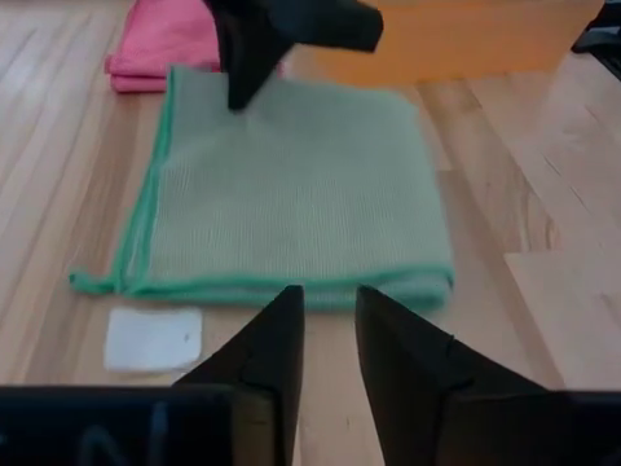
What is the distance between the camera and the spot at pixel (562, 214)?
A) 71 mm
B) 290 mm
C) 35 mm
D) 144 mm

B

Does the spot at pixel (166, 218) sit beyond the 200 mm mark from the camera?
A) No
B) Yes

B

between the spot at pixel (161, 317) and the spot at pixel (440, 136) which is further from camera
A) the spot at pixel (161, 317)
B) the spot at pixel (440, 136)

B

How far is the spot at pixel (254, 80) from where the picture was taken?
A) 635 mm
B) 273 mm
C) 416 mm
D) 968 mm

B

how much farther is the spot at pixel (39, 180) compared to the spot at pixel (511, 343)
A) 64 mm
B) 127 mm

A

